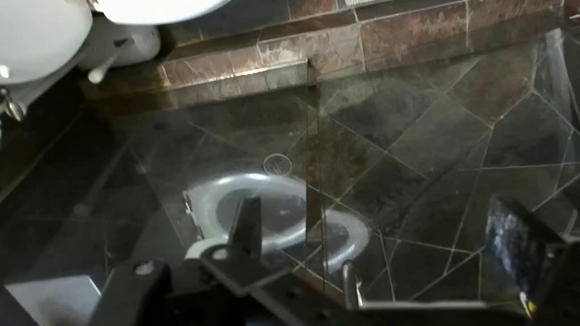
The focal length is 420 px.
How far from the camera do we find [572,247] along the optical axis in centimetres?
11.6

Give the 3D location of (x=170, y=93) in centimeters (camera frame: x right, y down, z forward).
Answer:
(-38.6, -22.6, 137.6)

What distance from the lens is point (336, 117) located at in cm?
156.8

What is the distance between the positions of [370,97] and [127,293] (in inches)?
58.10

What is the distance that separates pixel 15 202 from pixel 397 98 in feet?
3.922

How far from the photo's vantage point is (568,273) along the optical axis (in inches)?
3.90

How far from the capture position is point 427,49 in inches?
50.58

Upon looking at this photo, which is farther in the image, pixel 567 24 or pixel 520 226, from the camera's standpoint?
pixel 567 24

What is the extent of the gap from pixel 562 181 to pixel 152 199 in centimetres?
121.3

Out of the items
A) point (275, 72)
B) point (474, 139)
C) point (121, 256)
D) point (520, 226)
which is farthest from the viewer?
point (474, 139)

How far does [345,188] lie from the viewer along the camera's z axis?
1.672 metres

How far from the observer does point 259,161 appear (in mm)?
1501

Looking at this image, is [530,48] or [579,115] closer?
[579,115]

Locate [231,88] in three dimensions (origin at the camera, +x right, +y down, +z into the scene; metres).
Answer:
(-0.188, -0.239, 1.357)

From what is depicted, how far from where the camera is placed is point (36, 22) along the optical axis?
87.5cm

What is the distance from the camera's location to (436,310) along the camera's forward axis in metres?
0.095

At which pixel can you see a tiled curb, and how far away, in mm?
(317,48), 1281 mm

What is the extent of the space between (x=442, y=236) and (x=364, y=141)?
0.448 meters

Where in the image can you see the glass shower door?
(415,179)
